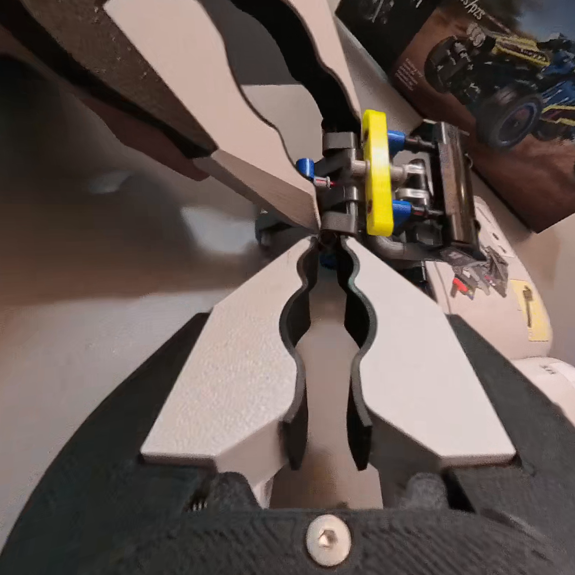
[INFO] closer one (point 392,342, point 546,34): Point 392,342.
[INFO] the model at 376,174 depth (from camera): 14.3 cm.
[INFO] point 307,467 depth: 14.9 cm.
